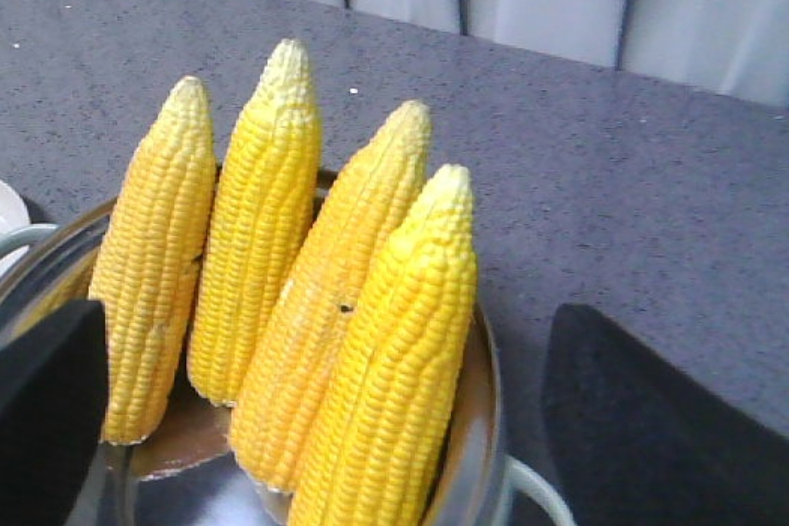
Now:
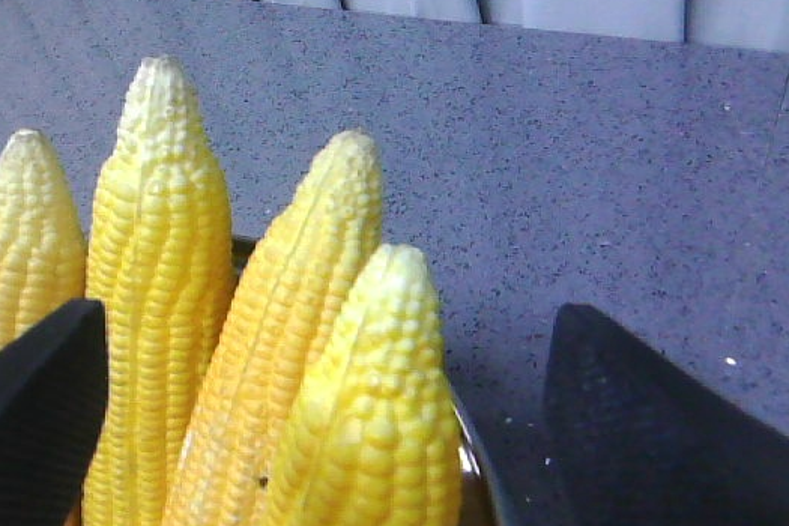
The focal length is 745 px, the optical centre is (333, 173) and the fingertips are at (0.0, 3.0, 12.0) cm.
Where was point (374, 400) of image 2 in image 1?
[436, 246]
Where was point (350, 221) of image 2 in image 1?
[412, 155]
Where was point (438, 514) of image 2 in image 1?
[462, 312]
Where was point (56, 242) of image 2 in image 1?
[204, 153]
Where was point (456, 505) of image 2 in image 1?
[470, 313]
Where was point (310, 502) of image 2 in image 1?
[394, 299]
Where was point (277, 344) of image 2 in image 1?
[360, 225]
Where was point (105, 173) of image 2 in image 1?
[248, 111]
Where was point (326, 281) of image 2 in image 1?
[394, 190]
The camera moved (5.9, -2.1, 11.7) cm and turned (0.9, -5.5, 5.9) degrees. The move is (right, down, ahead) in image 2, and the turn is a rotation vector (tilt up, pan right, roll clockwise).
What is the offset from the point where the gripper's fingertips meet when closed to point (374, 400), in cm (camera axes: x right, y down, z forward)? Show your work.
Match in image 1: (436, 246)
Lens distortion: small
Corrected for the turn = (436, 246) rotated by (-0.9, 5.5, -5.9) degrees = (518, 244)
Shift in y = 244 - 400 = -156 px
Pixels from centre = 244 - 173 = 71 px
Depth = (focal length × move down - pixels from centre × move ahead) / shift = (745 × (-2.1) - 71 × 11.7) / (-156) = (-1564.5 - 830.7) / (-156) = -2395.2 / (-156) = 15.4 cm
Right of the camera = (x - centre x) × depth / focal length = (374 - 333) × 15.4 / 745 = 0.8 cm
Down from the camera = (y - centre y) × depth / focal length = (400 - 173) × 15.4 / 745 = 4.7 cm
From the fingertips = (right, down, depth) - fingertips = (0.8, 4.7, 15.4) - (0.0, 3.0, 12.0) = (0.8, 1.7, 3.4) cm
Would the fingertips close on that exact spot? no
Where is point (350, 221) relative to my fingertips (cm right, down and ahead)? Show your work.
Match in image 1: (412, 155)
Lens distortion: small
Corrected for the turn = (412, 155) rotated by (-0.9, 5.5, -5.9) degrees = (483, 155)
Shift in x = 483 - 350 = 133 px
Pixels from centre = 483 - 333 = 150 px
Depth = (focal length × move right - pixels from centre × move ahead) / shift = (745 × 5.9 - 150 × 11.7) / 133 = (4395.5 - 1755) / 133 = 2640.5 / 133 = 19.9 cm
Right of the camera = (x - centre x) × depth / focal length = (350 - 333) × 19.9 / 745 = 0.5 cm
Down from the camera = (y - centre y) × depth / focal length = (221 - 173) × 19.9 / 745 = 1.3 cm
From the fingertips = (right, down, depth) - fingertips = (0.5, 1.3, 19.9) - (0.0, 3.0, 12.0) = (0.5, -1.7, 7.9) cm
Would the fingertips close on that exact spot? no
